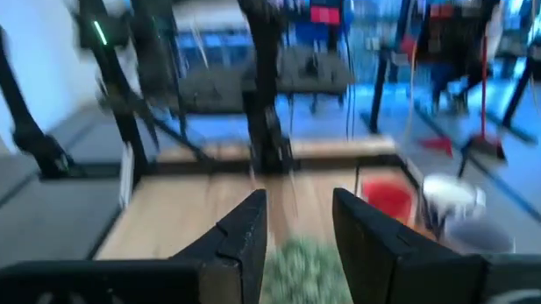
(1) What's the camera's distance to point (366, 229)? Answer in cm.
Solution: 7.4 cm
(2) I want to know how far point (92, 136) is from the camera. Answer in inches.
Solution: 107.2 in
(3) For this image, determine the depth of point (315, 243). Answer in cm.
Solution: 41.7 cm
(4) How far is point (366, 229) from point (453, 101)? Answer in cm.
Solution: 368.7 cm
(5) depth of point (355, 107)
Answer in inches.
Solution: 127.2 in
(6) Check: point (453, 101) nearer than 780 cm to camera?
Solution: yep
